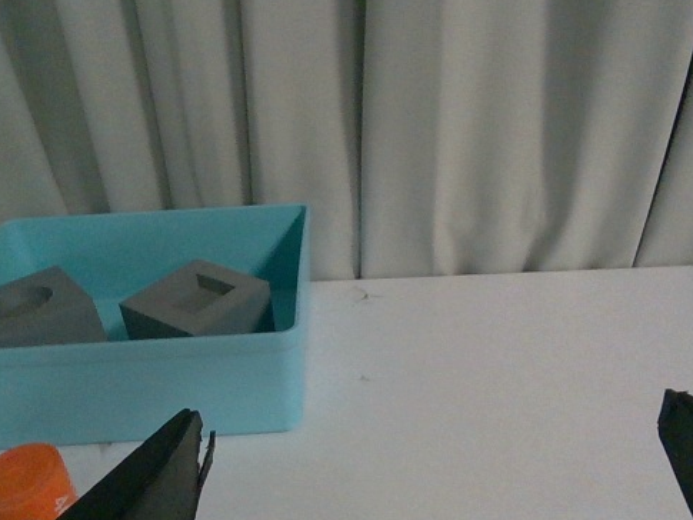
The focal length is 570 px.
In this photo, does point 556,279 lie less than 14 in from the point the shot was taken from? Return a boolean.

false

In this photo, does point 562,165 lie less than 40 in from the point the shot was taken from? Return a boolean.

true

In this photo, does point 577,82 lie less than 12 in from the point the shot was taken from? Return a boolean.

false

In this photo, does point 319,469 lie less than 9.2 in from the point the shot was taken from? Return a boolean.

false

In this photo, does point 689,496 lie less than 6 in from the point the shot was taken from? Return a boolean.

true

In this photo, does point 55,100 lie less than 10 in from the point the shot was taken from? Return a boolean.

false

